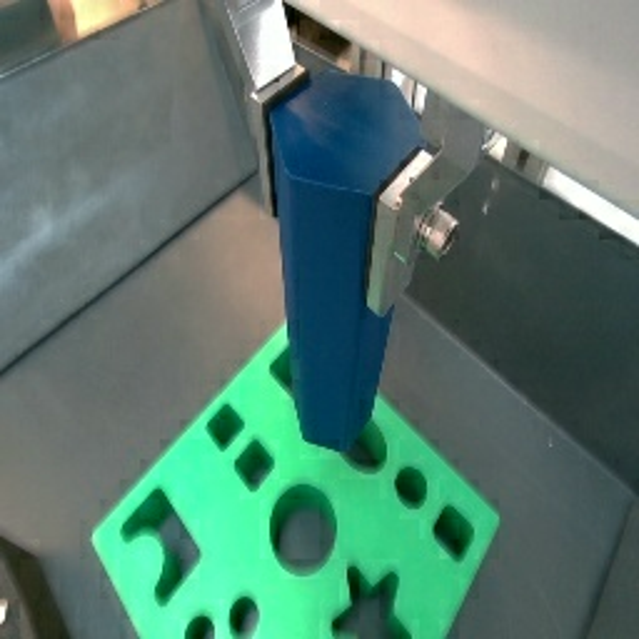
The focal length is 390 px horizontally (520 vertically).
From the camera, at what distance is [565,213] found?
0.313 meters

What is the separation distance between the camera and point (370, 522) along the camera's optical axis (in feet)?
0.997

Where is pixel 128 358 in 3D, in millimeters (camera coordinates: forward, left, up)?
(444, 210, -33)

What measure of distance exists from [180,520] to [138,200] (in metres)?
0.321

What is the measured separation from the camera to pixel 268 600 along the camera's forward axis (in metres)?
0.281

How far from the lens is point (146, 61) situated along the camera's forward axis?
1.632 ft

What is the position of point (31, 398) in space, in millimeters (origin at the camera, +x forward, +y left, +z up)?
(420, 306, -65)

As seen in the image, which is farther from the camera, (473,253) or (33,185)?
(33,185)

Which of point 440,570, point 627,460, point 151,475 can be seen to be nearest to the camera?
point 440,570

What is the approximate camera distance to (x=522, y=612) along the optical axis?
0.320 meters

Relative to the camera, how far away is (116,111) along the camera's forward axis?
19.05 inches

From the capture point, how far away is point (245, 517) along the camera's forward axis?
308 mm

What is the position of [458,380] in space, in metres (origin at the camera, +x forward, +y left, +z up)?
(0.420, -0.158, -0.050)

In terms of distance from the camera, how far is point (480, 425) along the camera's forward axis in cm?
39.7

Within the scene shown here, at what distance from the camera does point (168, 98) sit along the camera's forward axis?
1.700 ft

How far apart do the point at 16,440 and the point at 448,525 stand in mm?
426

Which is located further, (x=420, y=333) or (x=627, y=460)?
(x=420, y=333)

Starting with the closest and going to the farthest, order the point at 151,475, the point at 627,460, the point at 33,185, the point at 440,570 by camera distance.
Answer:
the point at 440,570
the point at 151,475
the point at 627,460
the point at 33,185

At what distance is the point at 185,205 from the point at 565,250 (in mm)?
454

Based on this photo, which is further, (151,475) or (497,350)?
(497,350)

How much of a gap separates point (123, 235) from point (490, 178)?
0.434m

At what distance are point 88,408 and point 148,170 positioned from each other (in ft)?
0.792

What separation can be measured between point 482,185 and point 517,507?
0.226 meters
